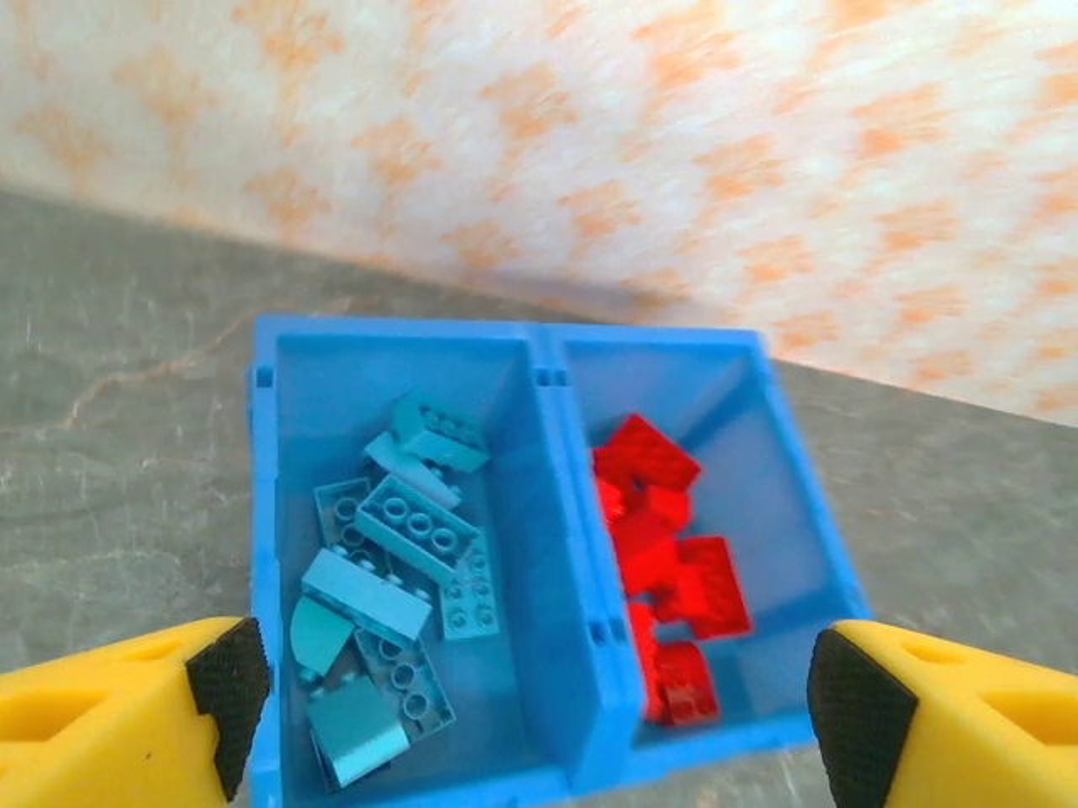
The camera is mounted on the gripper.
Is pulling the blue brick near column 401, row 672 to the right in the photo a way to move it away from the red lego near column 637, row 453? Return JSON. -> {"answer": "no"}
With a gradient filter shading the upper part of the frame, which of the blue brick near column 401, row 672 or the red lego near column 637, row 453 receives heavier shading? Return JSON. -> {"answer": "the red lego"}
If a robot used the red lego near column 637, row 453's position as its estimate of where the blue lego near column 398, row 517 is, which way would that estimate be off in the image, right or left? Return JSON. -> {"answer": "right"}
